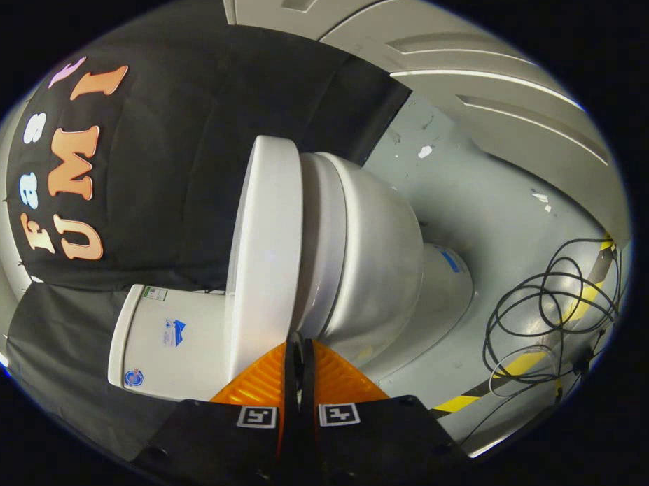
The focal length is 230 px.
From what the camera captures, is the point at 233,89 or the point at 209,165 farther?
the point at 209,165

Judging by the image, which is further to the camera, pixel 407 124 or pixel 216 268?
pixel 216 268

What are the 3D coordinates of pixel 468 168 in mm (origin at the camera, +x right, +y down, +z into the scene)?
(411, -238, 504)

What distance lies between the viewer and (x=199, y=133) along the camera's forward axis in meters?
0.758

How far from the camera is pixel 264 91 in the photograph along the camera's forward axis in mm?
731

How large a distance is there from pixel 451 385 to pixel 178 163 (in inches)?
52.67

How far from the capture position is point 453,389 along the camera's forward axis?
0.339m

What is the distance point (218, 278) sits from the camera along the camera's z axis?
138.7 centimetres

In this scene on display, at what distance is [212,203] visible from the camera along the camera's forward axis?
1.020 meters

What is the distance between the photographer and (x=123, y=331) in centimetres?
34.2

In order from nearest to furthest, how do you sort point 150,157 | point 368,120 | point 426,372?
point 426,372 < point 150,157 < point 368,120

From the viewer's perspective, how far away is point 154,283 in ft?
3.788

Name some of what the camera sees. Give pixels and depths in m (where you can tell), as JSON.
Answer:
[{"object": "toilet lid", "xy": [264, 258]}, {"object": "bowl", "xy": [377, 258]}, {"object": "seat", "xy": [324, 238]}, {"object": "tank", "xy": [159, 339], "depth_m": 0.390}, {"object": "floor", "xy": [475, 196], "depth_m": 0.474}]

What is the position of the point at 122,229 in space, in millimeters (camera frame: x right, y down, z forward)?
(-1112, -102, 874)

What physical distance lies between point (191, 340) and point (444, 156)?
93.7cm

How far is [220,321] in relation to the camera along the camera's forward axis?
1.733 ft

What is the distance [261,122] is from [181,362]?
1048 millimetres

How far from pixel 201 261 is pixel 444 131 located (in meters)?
1.464
